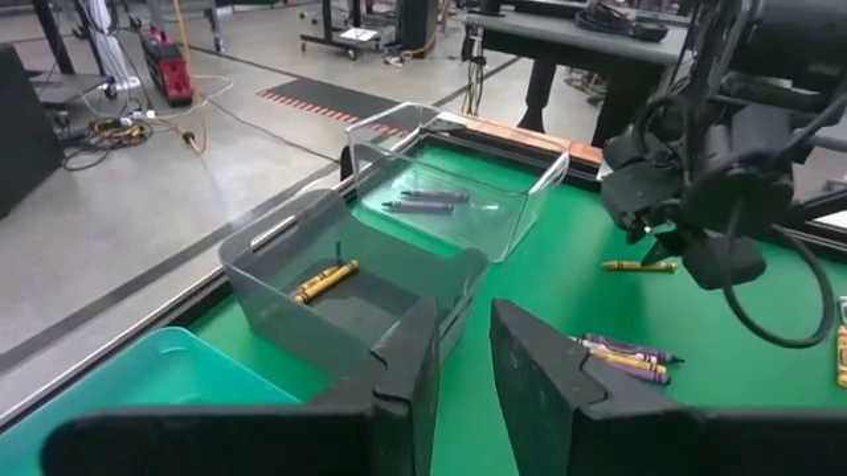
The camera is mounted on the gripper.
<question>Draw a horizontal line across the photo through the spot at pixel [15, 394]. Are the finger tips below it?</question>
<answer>no</answer>
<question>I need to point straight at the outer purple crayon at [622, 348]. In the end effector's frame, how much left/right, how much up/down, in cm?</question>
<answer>right by 16.9 cm and down by 17.2 cm</answer>
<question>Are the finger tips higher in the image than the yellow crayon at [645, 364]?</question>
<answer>yes</answer>
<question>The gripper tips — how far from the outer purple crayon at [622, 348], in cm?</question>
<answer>34.1 cm</answer>
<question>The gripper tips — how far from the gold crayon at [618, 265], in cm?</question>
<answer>44.1 cm</answer>
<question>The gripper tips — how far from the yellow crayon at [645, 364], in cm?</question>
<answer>33.9 cm</answer>
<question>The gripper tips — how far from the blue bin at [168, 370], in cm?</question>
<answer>28.6 cm</answer>
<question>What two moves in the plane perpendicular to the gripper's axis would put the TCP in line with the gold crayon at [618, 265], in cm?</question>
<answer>right by 21.1 cm and down by 13.9 cm</answer>
